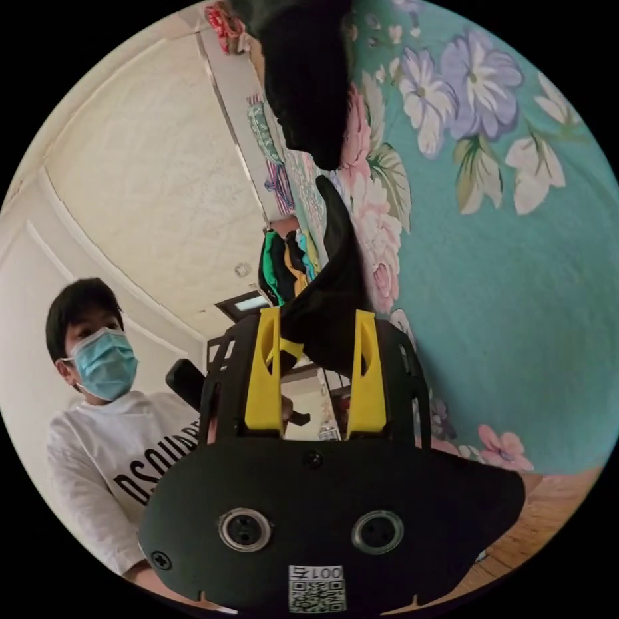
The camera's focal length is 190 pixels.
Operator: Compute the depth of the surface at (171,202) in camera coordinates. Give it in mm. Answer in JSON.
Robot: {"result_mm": 1632}
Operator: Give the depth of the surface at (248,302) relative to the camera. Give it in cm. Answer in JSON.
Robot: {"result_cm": 352.8}
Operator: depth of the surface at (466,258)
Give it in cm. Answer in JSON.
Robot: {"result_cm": 7.1}
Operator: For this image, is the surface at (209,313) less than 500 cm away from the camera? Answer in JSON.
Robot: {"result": true}
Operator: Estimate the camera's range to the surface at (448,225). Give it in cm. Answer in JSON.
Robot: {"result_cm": 7.8}
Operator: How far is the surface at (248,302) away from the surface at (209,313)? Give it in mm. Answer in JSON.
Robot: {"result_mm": 892}
